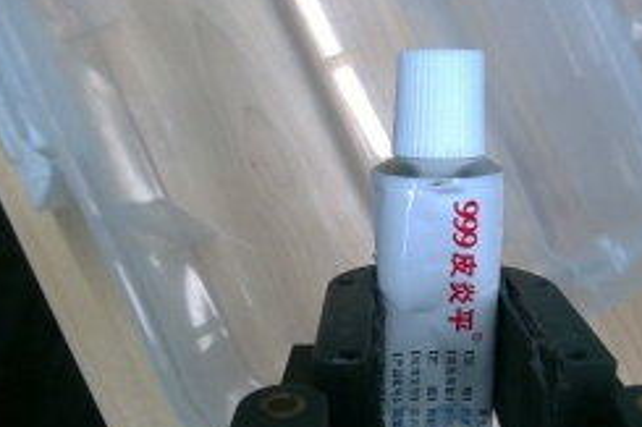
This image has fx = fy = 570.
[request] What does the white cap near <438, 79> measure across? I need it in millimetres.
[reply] 14 mm.
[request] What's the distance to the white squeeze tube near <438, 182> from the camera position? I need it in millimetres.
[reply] 90 mm.
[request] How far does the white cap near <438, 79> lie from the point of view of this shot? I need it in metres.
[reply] 0.09 m.
